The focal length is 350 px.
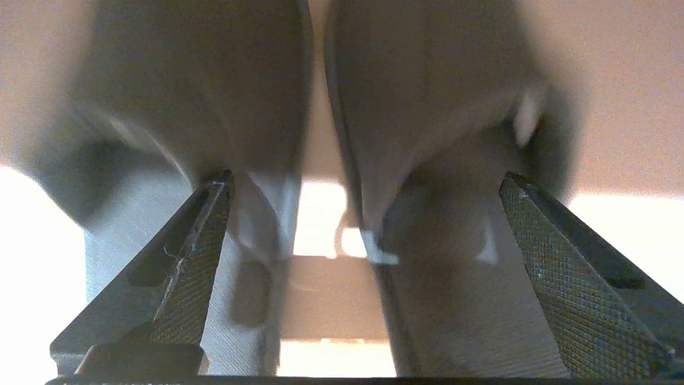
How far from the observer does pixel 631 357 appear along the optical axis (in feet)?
0.21
